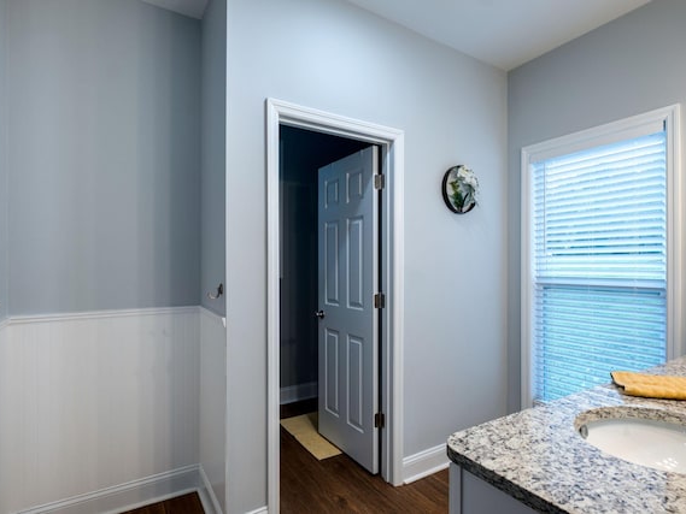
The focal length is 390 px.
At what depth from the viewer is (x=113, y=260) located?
2.08m

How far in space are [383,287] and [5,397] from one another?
192cm

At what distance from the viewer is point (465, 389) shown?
8.53 ft

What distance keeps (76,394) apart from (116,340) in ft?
0.99

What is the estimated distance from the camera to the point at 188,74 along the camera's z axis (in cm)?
227

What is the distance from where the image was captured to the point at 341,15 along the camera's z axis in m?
2.10

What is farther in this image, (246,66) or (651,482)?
(246,66)

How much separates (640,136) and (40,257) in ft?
10.4

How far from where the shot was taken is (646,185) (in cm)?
207

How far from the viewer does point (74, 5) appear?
198cm

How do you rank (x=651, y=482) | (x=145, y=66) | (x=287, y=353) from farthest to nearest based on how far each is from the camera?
1. (x=287, y=353)
2. (x=145, y=66)
3. (x=651, y=482)

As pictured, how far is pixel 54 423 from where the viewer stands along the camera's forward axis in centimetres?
194

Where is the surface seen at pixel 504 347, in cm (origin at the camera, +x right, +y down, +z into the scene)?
(120, 67, 282)

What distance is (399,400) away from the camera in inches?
90.1

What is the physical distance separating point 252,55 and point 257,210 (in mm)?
722

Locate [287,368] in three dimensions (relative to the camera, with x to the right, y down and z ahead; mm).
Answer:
(-514, 1051, 3653)

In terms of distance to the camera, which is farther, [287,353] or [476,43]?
[287,353]

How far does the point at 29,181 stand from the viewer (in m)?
1.89

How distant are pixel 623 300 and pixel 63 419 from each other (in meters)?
3.06

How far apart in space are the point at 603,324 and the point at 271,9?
2.53m

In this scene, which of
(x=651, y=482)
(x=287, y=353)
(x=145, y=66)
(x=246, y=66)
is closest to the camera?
(x=651, y=482)

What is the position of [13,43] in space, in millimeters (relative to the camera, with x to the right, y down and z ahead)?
(-1517, -986, 1852)

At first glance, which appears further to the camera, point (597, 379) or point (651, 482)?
point (597, 379)
